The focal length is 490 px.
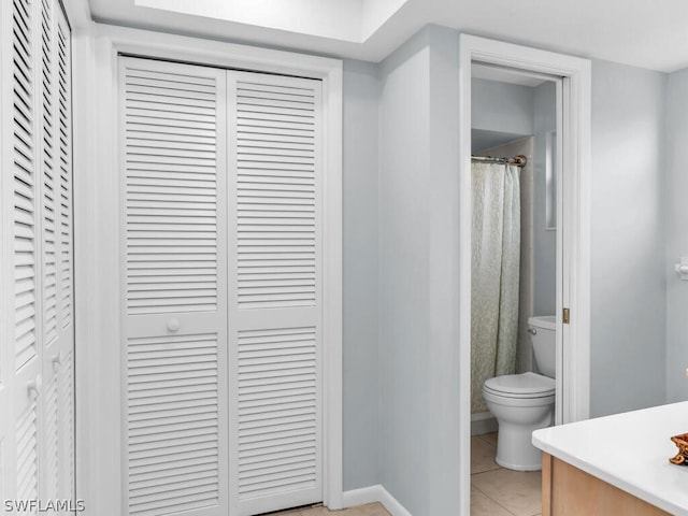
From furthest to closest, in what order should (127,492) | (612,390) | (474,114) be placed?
(474,114) → (612,390) → (127,492)

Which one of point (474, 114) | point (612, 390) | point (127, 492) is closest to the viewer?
point (127, 492)

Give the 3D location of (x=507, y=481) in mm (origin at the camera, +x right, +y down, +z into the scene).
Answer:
(929, 1264, 2785)

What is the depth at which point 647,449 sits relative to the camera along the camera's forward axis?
3.88 ft

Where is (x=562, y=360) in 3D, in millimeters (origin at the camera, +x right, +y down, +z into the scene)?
(1135, 533, 2551)

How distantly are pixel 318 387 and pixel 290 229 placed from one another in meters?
0.81

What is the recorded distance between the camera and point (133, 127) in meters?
2.18

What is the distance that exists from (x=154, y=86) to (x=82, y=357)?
1217 mm

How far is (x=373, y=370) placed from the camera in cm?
259

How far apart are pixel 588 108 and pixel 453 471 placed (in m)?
1.91

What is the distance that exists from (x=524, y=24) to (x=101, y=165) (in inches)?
75.2

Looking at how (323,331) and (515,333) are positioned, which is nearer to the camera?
(323,331)

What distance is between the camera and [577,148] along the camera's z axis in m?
2.49

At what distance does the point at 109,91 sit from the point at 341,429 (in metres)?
1.90

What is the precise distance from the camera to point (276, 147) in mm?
2416

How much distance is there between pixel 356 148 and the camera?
8.32 feet

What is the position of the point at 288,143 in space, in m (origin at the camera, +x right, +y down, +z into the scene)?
(-0.27, -0.57, 2.44)

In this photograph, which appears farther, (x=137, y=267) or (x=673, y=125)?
(x=673, y=125)

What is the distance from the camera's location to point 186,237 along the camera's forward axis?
7.41 ft

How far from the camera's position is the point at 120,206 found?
2.15 metres

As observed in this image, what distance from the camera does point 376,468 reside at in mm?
2588

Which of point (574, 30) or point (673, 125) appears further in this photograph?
point (673, 125)

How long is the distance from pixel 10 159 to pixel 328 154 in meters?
1.59
